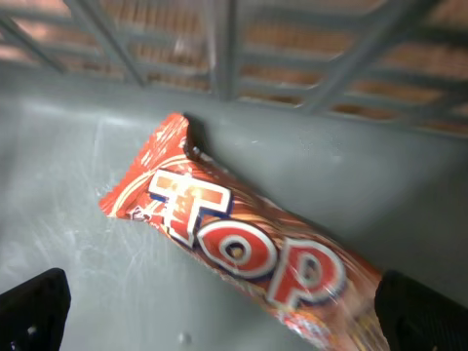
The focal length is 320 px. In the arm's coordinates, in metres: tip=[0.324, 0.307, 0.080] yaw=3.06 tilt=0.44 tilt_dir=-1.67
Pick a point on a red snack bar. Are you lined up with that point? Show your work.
Red snack bar: at (239, 244)
Where the gripper would land: (218, 258)
Error right in the picture ~ 0.009 m
Error up in the picture ~ 0.006 m
Picture right, in the arm's axes = (cos(yaw), sin(yaw)) = (cos(3.06), sin(3.06)) = (-0.997, 0.082)
Picture up, in the arm's axes = (-sin(yaw), cos(yaw)) = (-0.082, -0.997)
Move = error right * picture right + error up * picture up = 0.009 * (-0.997, 0.082) + 0.006 * (-0.082, -0.997) = (-0.009, -0.005) m
New position = tip + move = (0.324, 0.307) + (-0.009, -0.005) = (0.315, 0.302) m
Distance to move = sqrt((-0.009)**2 + (-0.005)**2) = 0.010 m
Lined up (within 0.02 m)? 0.010 < 0.02, so yes
